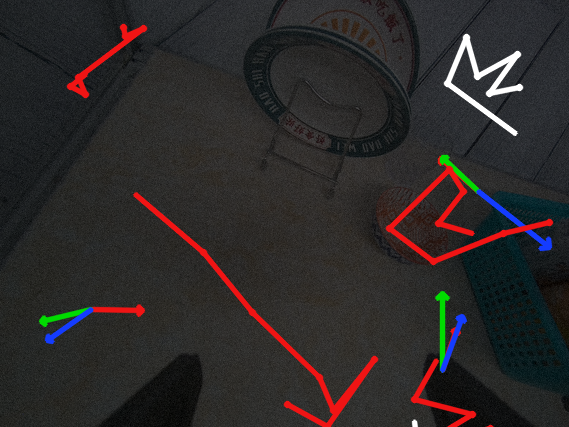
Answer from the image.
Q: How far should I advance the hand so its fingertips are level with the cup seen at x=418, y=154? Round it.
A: ~0.33 meters
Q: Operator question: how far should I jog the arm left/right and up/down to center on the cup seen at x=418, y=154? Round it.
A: 0.18 meters right and 0.00 meters up
